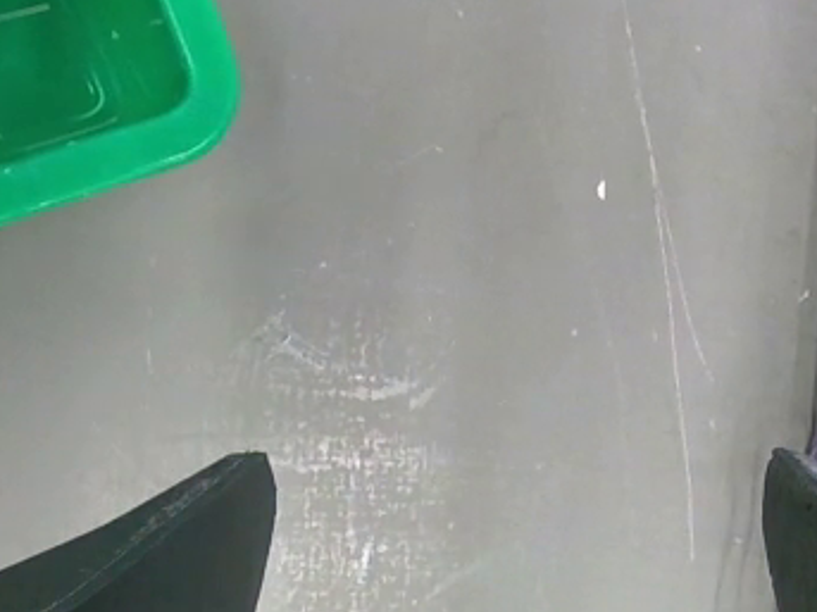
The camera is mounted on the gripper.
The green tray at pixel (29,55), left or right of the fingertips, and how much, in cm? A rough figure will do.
left by 12
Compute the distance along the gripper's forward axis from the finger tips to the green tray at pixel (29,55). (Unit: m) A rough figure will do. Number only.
0.13
